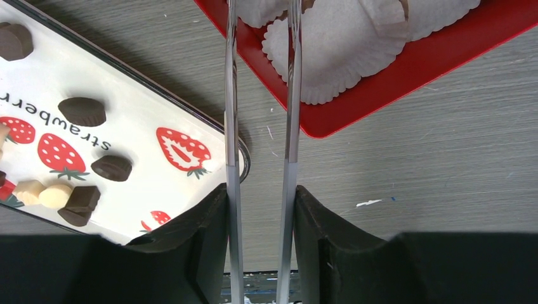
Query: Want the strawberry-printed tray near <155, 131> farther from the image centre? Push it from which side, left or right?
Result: Right
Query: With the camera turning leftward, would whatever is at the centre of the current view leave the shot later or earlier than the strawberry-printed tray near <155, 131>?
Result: Earlier
